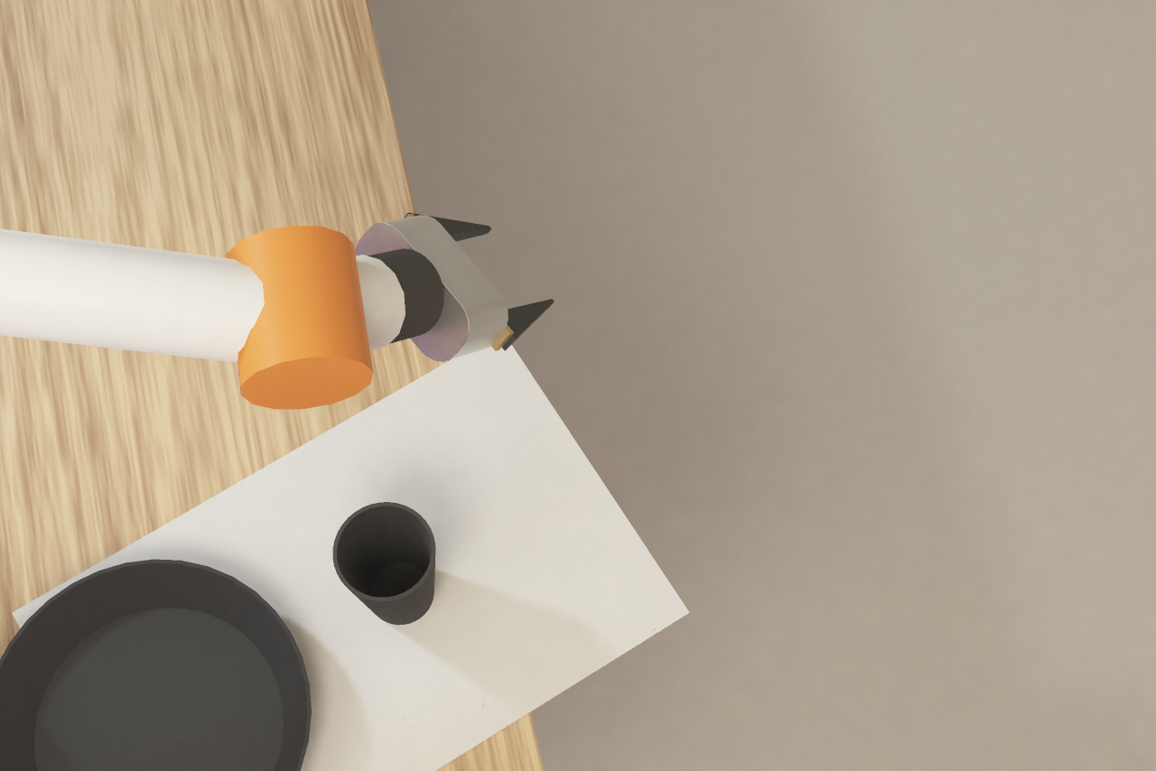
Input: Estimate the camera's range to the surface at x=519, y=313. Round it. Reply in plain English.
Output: It's roughly 1.3m from the lens.
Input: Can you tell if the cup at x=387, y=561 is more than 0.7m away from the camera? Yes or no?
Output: Yes
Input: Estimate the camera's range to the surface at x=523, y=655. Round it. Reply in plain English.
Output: Approximately 1.4m.
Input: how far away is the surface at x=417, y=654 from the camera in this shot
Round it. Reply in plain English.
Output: It's 1.4m away.
